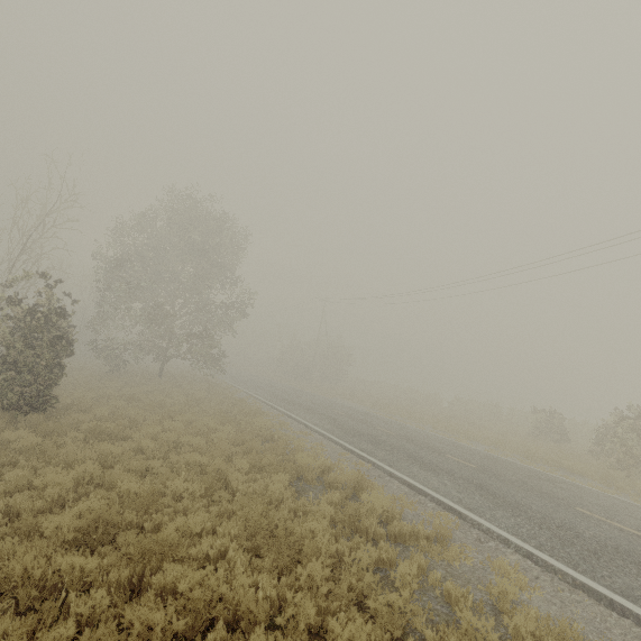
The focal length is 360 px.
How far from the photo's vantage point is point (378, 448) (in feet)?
46.4

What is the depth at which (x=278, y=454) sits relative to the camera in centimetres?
1132

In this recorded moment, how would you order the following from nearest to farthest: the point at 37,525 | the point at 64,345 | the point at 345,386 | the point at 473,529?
the point at 37,525 → the point at 473,529 → the point at 64,345 → the point at 345,386

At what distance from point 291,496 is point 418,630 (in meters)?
4.51

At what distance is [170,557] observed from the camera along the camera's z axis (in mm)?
5338

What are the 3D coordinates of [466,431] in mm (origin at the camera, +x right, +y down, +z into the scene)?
(8856, 6808, 21211)

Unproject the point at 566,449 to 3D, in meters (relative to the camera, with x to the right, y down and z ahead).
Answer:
(13.86, 7.35, 19.53)

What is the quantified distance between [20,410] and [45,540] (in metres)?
8.52

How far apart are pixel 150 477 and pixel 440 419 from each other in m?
21.9

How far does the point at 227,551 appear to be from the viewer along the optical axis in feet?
19.7

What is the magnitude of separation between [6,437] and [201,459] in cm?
507

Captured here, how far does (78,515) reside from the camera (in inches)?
249

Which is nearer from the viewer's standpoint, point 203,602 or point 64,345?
point 203,602

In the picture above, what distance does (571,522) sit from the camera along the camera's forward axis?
8539 mm

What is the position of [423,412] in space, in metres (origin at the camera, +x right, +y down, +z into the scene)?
(8.37, 7.54, 28.44)

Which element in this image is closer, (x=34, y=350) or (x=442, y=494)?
(x=442, y=494)

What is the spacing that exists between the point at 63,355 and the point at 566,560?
15.9 m

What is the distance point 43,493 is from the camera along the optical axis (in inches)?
282

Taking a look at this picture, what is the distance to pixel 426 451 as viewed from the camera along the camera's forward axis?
14350mm

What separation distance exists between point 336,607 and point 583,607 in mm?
4161

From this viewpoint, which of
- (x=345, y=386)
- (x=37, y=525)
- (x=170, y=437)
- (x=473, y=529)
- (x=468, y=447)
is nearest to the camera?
(x=37, y=525)

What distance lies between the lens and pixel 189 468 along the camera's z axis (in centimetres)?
958

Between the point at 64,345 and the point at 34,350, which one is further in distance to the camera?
the point at 64,345
